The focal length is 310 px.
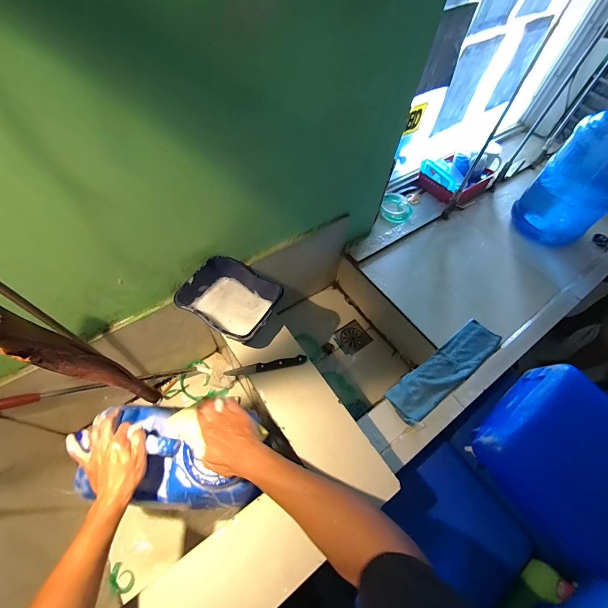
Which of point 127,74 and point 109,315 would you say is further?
point 109,315

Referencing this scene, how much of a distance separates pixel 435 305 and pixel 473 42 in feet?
2.694

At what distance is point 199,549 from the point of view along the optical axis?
1.707 feet

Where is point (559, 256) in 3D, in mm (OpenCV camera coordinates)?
(974, -182, 1168)

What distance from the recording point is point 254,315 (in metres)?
0.722

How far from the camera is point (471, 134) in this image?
134.8 centimetres

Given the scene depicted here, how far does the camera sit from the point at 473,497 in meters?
0.797

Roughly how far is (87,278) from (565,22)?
6.684 ft

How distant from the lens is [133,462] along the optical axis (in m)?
0.496

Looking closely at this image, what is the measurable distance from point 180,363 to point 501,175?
149.6cm

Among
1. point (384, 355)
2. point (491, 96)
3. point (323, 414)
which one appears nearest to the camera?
point (323, 414)

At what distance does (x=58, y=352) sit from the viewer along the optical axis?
1.148 feet

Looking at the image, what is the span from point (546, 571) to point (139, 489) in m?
0.914

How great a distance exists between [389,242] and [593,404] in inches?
28.50

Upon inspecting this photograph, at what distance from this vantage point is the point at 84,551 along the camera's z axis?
400mm

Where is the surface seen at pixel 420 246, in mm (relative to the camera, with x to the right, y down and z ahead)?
(431, -213, 1128)

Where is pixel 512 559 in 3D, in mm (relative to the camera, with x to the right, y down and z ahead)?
(505, 620, 743)

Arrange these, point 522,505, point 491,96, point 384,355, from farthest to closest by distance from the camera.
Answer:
point 491,96
point 384,355
point 522,505

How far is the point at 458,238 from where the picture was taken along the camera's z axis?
1.230 metres

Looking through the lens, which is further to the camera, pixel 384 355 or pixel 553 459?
pixel 384 355

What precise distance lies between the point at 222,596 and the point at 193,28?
2.983ft

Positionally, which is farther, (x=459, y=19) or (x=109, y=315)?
(x=459, y=19)

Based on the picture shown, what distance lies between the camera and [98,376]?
457 millimetres
